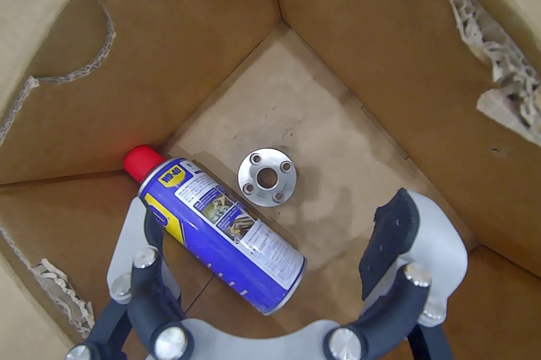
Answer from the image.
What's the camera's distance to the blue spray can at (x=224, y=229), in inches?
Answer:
It's about 7.6 inches away.
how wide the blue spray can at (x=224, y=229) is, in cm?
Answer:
It measures about 6.1 centimetres.
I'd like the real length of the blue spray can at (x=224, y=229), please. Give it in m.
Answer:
Best guess, 0.157 metres.
